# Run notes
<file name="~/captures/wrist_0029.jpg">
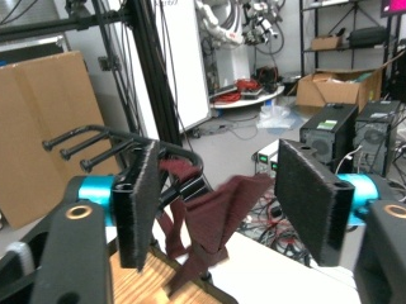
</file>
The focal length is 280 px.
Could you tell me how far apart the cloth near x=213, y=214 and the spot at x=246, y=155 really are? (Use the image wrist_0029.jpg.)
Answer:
192 cm.
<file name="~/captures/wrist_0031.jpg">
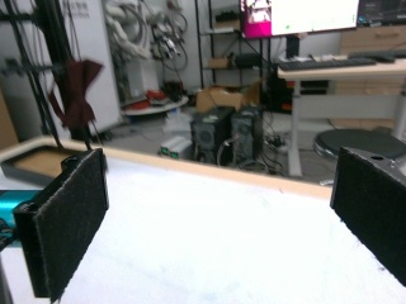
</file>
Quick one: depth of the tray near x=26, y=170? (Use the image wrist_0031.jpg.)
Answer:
46 cm.
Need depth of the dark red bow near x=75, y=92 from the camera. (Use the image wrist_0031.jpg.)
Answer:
41 cm.
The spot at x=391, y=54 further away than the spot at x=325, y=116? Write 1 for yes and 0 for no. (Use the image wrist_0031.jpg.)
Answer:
0
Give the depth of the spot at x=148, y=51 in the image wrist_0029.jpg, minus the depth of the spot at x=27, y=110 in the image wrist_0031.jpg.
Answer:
-101 cm.
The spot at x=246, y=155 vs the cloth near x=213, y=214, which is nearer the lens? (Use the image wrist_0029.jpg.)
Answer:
The cloth near x=213, y=214.
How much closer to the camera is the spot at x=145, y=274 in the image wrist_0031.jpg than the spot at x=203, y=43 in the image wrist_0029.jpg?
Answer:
256 cm.
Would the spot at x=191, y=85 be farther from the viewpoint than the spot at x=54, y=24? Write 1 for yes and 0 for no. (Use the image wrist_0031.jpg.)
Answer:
1
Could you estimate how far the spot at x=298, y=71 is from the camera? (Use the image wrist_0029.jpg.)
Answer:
308 cm.
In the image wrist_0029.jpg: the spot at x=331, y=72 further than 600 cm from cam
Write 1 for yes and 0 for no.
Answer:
0
